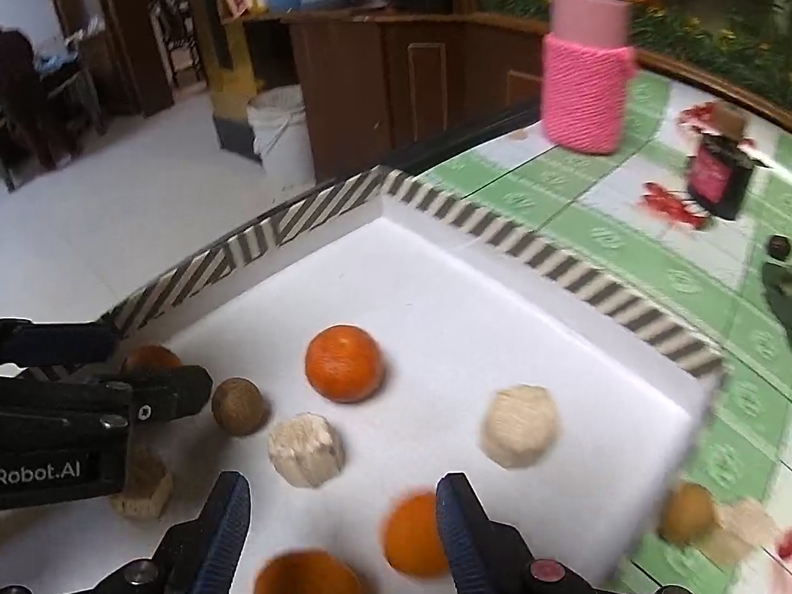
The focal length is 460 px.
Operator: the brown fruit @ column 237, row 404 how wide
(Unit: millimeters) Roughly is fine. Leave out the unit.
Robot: 22
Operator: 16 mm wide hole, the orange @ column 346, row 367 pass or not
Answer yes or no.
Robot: no
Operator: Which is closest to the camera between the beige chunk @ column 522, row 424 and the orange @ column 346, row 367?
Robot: beige chunk
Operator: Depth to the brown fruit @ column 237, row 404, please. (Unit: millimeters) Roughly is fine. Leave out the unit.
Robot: 183
